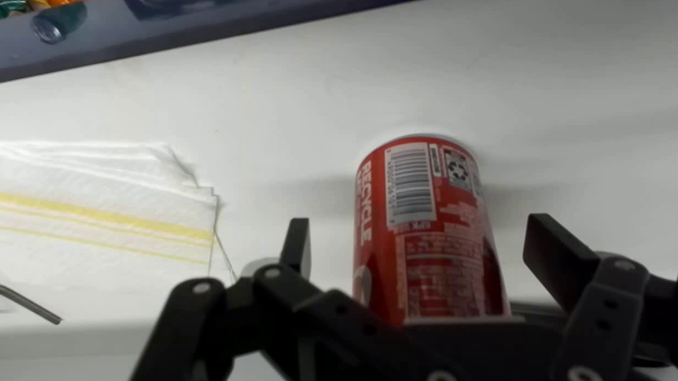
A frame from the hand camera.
- distance from camera to the bent metal rod @ (29, 303): 33.3 cm.
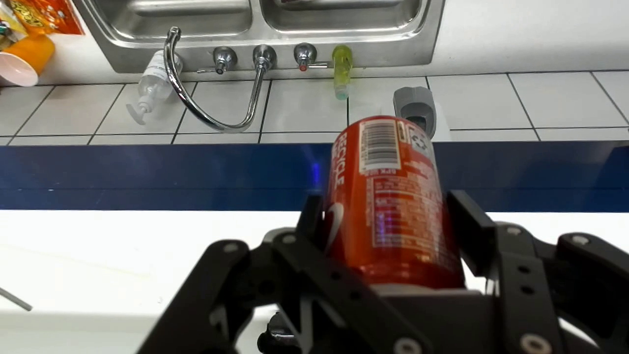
- distance from camera to the soap dispenser @ (415, 104): 69.0 cm.
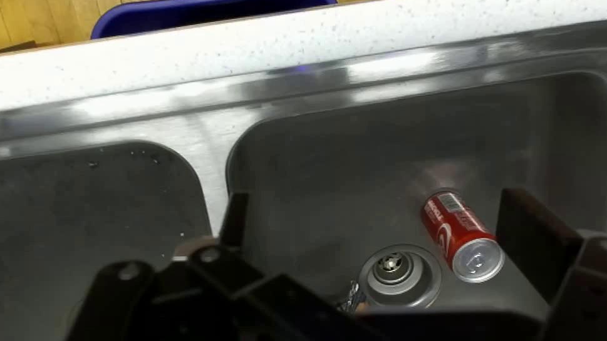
- distance from camera to the drain @ (398, 276): 65.1 cm.
